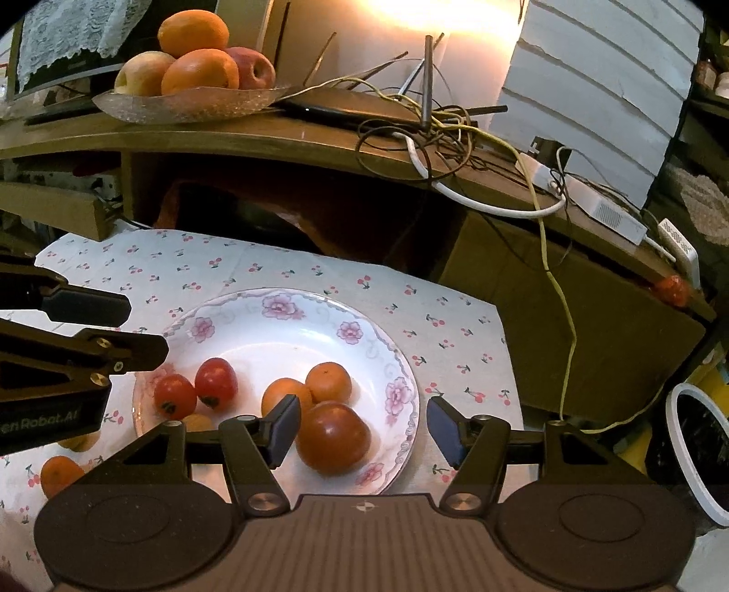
Along the viewing direction, how far away is the surface at 316,227? (in mm) Digits only. 366
Could you work out the distance between the surface at 551,242 and the surface at 557,469? (in mm) Digits only. 306
Estimate the distance between the camera and the surface at 557,469. (in mm) Digits only. 61
Calculate the distance from the surface at 485,202 to the surface at 316,227. (in mm) Digits only. 183
At what distance from the camera does the surface at 438,393 appear? (in mm) Digits only. 251
Compute the norm of the vector from the surface at 438,393 to the surface at 562,191. (in mm) Digits only. 245
